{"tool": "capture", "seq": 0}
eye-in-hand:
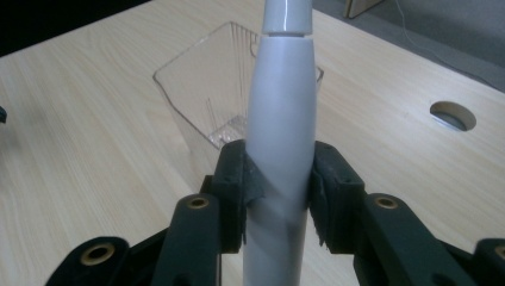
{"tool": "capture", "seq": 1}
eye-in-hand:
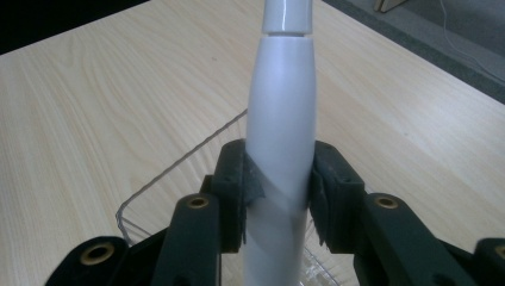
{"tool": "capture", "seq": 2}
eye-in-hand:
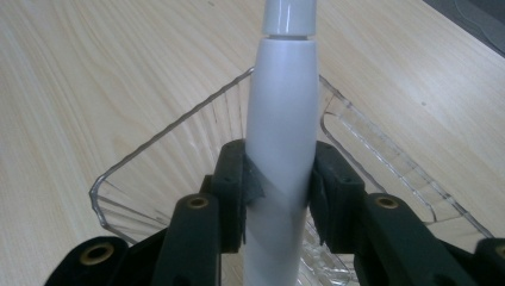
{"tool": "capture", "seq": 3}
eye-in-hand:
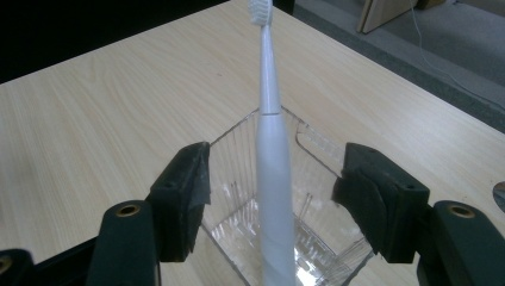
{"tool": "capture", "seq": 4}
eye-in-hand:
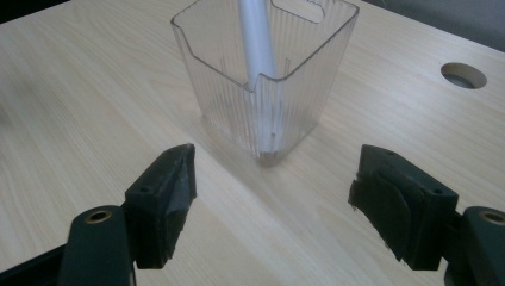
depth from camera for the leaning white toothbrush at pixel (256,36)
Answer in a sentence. The range from the camera to the leaning white toothbrush at pixel (256,36) is 8.1 inches.
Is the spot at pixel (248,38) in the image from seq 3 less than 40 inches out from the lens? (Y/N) Y
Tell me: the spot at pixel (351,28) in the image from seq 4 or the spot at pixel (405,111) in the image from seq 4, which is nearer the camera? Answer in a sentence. Depth-wise, of the spot at pixel (351,28) in the image from seq 4 and the spot at pixel (405,111) in the image from seq 4, the nearer is the spot at pixel (351,28) in the image from seq 4.
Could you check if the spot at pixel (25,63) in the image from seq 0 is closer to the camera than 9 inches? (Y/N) N
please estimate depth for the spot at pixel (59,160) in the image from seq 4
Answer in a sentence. The spot at pixel (59,160) in the image from seq 4 has a depth from the camera of 9.8 inches.
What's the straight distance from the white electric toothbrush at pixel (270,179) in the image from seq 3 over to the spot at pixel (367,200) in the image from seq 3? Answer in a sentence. The distance from the white electric toothbrush at pixel (270,179) in the image from seq 3 to the spot at pixel (367,200) in the image from seq 3 is 3.6 inches.
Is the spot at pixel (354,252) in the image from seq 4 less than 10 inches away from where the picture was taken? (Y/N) Y
